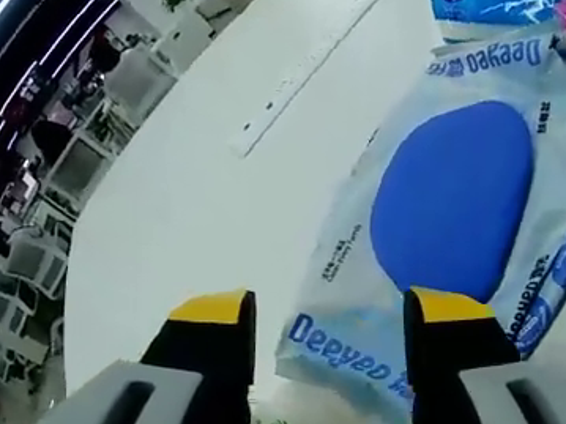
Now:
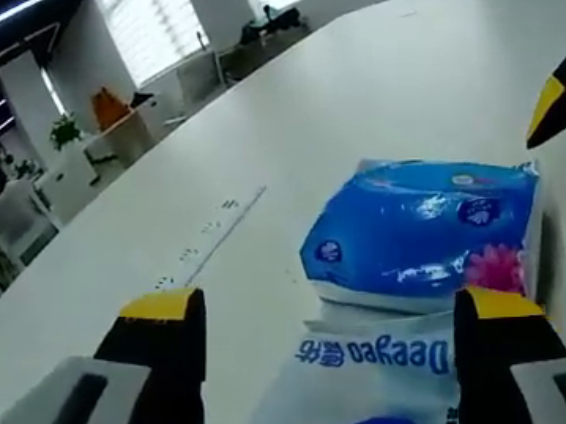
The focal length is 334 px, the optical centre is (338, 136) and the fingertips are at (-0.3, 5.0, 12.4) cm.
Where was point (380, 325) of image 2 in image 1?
[490, 39]
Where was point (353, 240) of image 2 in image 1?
out of view
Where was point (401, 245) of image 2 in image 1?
out of view
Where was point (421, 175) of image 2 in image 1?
out of view
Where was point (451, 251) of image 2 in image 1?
out of view
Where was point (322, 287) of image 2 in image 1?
[445, 26]
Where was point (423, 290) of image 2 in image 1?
[523, 19]
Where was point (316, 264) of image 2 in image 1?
[442, 2]
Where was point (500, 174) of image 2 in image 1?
out of view
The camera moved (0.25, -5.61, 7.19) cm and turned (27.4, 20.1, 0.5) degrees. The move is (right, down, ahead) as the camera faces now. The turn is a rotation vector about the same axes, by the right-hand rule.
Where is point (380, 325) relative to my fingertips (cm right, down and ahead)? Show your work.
Match in image 1: (490, 39)
Lens distortion: too large to triangulate
Estimated depth ≈ 14.6 cm
Right of the camera ≈ 2.1 cm
Down from the camera ≈ 9.4 cm
Offset = (right, down, depth) - fingertips = (2.1, 9.4, 14.6) - (-0.3, 5.0, 12.4) = (2.4, 4.4, 2.2) cm
Is that point where the fingertips would close? no
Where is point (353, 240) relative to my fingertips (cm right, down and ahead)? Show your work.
Match in image 1: out of view, so can't triangulate
Estimated depth ≈ 18.0 cm
Right of the camera ≈ 0.9 cm
Down from the camera ≈ 5.8 cm
Offset = (right, down, depth) - fingertips = (0.9, 5.8, 18.0) - (-0.3, 5.0, 12.4) = (1.2, 0.8, 5.6) cm
Is that point where the fingertips would close? no
